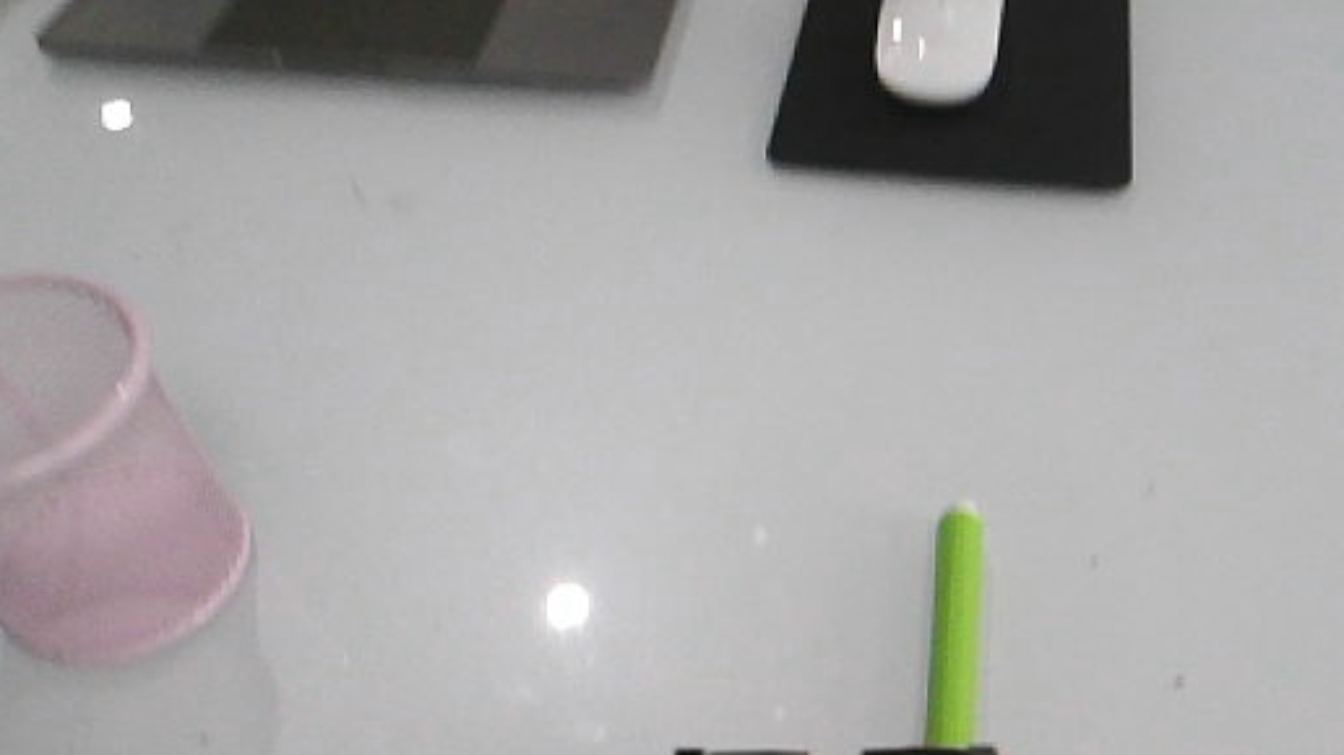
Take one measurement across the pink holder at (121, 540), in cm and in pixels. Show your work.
Real size ≈ 11.5 cm
Edges: (119, 303), (119, 659)
Size in pixels = 659 − 303 = 356 px
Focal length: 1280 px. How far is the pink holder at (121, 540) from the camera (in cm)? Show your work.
Depth = focal length × real size / size in pixels = 1280 × 11.5 / 356 = 41.3 cm
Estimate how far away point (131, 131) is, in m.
0.59
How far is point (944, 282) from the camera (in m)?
0.53
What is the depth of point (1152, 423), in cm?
48.0
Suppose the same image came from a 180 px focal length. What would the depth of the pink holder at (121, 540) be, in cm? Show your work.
Depth = focal length × real size / size in pixels = 180 × 11.5 / 356 = 5.8 cm
